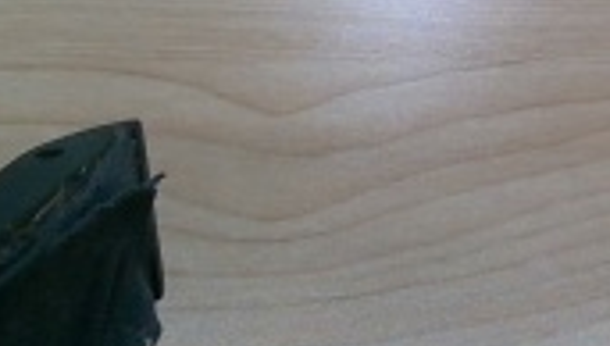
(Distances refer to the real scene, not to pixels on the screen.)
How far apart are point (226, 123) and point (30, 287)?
88mm

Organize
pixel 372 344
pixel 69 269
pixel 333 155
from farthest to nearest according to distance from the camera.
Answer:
pixel 333 155 → pixel 372 344 → pixel 69 269

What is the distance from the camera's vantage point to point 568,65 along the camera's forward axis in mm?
173

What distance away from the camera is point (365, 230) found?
0.462 ft

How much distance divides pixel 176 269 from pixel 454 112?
65 mm

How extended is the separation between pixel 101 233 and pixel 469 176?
0.088 m

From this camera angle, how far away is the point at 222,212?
14.1 centimetres

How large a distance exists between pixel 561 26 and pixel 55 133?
115mm

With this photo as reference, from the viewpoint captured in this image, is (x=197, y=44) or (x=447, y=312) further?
(x=197, y=44)

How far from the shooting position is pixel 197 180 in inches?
5.72

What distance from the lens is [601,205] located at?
0.148 m

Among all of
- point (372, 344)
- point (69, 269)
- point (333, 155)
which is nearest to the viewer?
point (69, 269)

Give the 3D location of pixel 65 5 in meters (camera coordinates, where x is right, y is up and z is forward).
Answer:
(-0.048, 0.035, 0.171)

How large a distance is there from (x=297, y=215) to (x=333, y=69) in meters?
0.039

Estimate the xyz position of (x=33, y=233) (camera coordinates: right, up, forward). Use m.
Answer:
(-0.022, -0.005, 0.070)

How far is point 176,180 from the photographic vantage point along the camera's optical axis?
145 mm

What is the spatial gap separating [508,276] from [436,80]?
0.050 meters

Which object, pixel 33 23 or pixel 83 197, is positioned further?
pixel 33 23

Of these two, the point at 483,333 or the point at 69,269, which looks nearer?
the point at 69,269

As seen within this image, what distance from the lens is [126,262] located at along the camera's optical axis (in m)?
0.084

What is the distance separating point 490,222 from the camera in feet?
0.472

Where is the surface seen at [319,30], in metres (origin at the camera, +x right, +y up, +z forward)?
(0.004, 0.032, 0.173)

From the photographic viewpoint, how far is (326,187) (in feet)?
0.480
